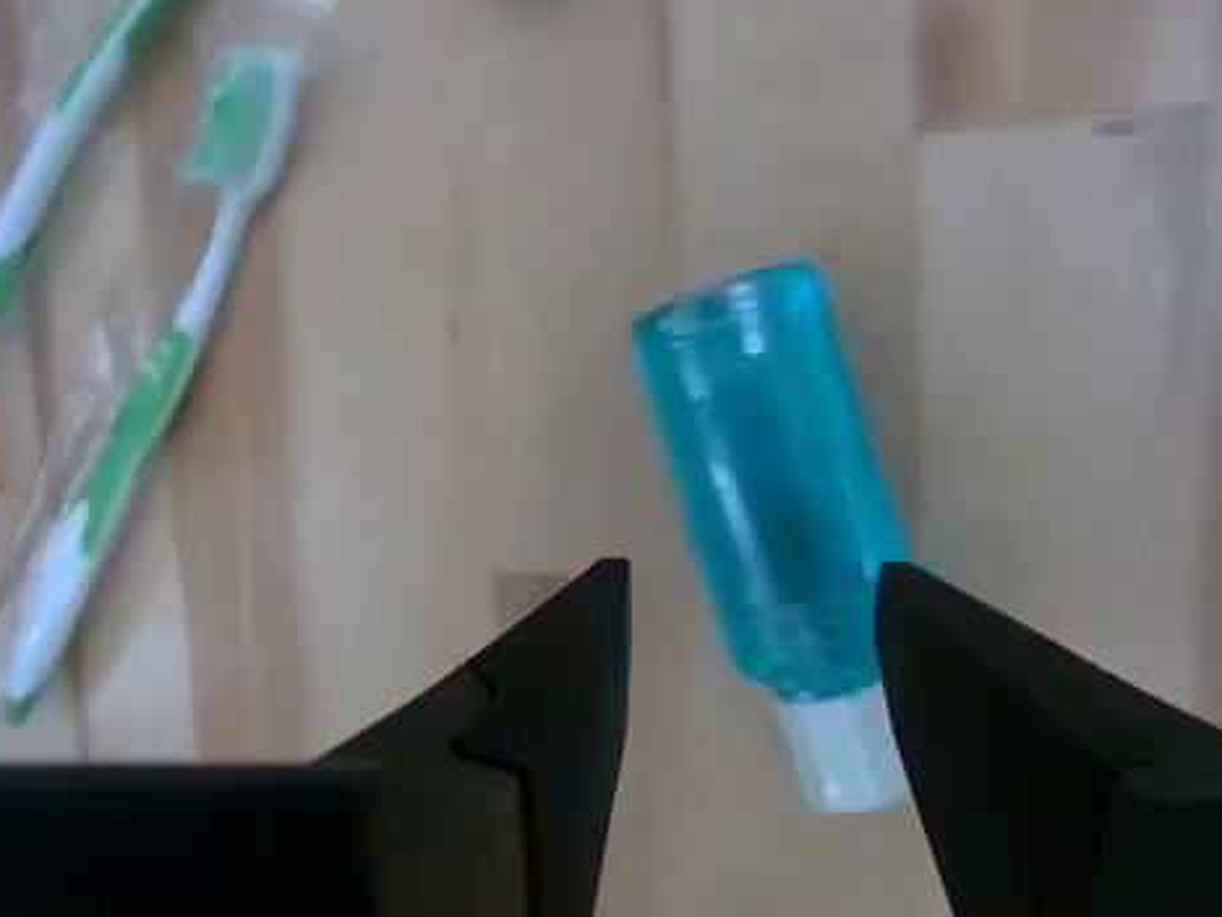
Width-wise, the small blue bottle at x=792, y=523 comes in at 3.1 cm.
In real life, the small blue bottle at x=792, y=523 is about 9.1 cm long.
